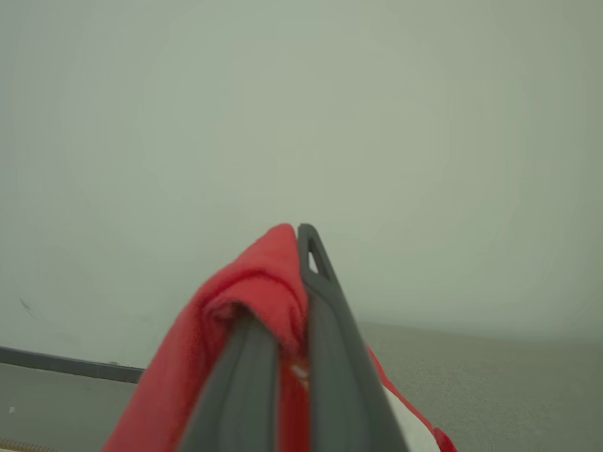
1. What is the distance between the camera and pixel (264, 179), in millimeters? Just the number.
526
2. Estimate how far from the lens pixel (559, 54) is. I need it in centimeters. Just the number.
45.9
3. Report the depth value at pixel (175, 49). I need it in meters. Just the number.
0.451
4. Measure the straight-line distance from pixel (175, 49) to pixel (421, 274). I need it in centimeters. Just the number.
55.9
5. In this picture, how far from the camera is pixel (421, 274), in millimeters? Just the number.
594
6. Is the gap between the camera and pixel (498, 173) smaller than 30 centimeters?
no
